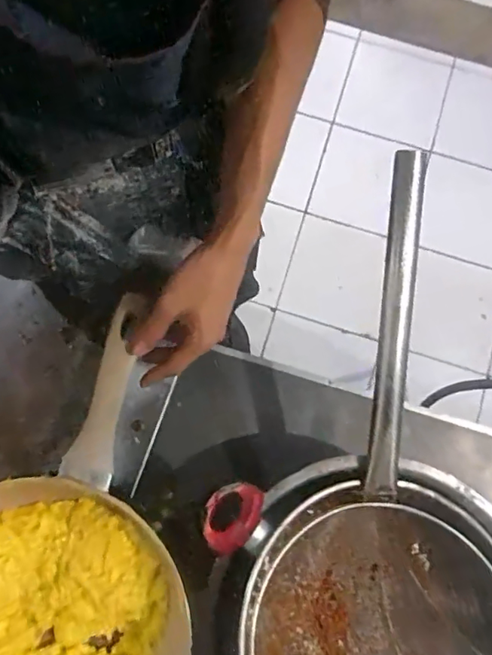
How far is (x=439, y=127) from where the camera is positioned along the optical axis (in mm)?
1471

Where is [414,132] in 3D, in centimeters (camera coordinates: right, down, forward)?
(45.4, -52.9, 144.9)

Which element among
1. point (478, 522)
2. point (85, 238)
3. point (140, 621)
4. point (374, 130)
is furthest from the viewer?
point (374, 130)

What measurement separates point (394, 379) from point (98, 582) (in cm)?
36.8

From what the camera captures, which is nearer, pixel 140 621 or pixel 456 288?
pixel 140 621

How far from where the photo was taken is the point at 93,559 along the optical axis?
0.489 m

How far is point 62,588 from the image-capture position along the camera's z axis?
1.588 feet

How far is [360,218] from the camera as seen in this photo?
1412mm

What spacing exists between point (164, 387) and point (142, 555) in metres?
0.204

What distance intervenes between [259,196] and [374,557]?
0.452m

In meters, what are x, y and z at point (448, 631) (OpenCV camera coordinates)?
(0.230, 0.348, 0.590)

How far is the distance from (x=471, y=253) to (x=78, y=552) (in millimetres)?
1299

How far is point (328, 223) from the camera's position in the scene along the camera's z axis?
4.691 feet

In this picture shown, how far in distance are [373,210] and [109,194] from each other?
1.083 m

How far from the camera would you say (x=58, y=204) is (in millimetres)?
425

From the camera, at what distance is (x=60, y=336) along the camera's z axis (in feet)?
2.316

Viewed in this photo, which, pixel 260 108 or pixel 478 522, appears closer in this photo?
pixel 260 108

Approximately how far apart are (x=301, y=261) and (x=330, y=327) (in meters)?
0.200

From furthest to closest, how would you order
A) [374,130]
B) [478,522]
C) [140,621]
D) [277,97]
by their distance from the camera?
[374,130] → [478,522] → [140,621] → [277,97]

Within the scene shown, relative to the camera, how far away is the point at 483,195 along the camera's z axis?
4.796 ft

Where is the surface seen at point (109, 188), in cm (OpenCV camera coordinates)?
(-11.7, -11.8, 43.3)

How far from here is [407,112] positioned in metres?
1.439

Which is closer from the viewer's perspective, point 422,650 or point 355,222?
point 422,650
